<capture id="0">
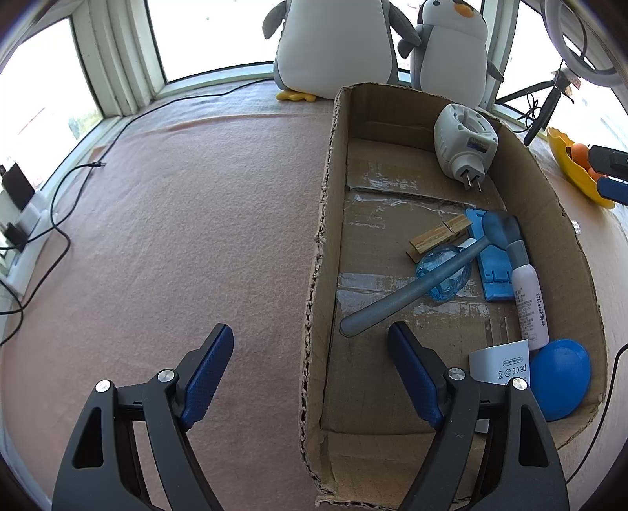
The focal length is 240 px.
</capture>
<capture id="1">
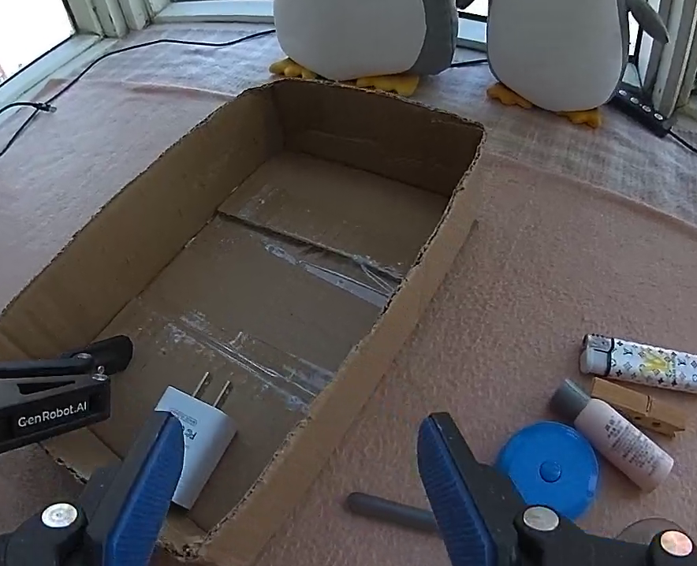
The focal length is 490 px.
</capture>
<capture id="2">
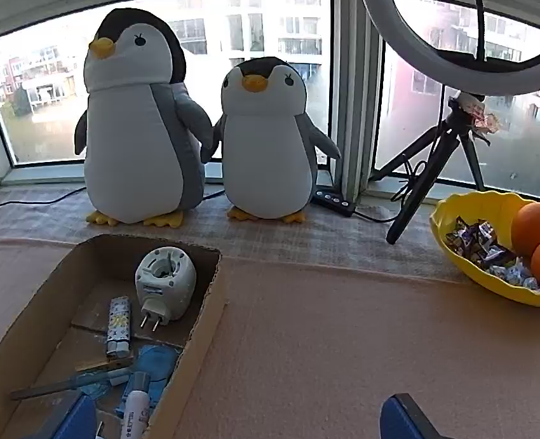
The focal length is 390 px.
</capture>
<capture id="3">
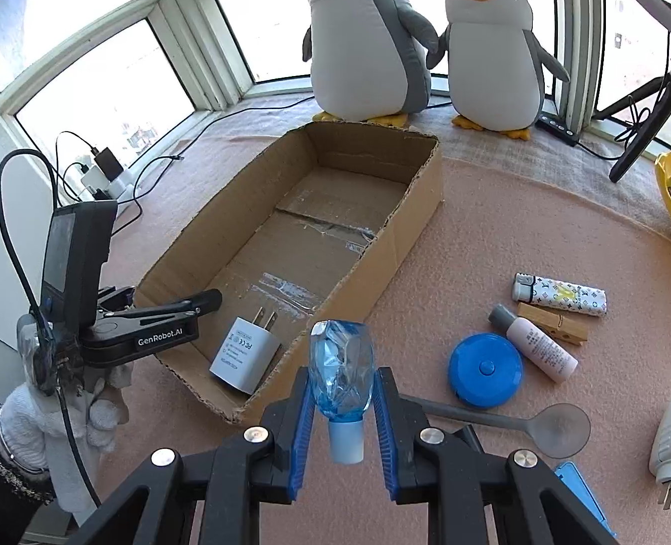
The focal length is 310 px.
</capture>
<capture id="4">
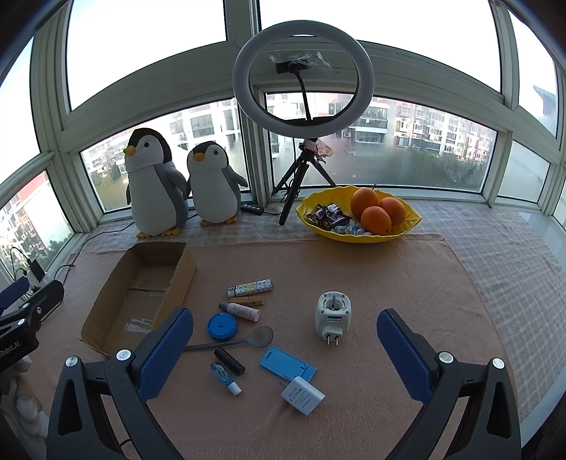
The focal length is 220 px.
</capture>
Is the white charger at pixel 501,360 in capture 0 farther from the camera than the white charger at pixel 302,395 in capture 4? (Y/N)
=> N.
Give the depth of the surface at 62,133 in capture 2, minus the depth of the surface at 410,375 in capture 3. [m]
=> 0.46
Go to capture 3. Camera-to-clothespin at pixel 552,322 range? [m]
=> 0.17
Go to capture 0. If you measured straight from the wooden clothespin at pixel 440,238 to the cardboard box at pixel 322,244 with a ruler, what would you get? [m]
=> 0.10
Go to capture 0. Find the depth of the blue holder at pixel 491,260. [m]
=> 0.13
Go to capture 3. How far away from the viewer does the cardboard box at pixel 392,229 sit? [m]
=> 0.19
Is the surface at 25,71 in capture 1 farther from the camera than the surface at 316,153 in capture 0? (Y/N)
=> Y.
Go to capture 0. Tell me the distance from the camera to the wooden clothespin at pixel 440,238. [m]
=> 0.14
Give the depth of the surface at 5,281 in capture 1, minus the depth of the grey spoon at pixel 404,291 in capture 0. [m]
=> 0.20
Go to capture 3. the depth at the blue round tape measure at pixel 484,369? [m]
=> 0.17
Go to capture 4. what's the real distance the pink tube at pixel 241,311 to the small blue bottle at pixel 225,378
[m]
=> 0.11
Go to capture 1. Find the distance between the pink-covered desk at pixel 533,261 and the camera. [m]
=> 0.28
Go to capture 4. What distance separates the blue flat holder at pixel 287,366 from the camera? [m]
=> 0.28
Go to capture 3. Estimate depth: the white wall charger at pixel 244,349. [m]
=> 0.20
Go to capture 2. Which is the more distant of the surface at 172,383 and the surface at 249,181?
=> surface at 249,181
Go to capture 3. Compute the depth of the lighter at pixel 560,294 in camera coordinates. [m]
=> 0.18
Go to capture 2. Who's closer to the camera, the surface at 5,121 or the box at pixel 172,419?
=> box at pixel 172,419
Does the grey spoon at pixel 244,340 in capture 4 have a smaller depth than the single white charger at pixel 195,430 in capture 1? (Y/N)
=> N.
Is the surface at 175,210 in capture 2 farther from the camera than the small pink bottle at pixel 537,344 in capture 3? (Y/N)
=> Y.
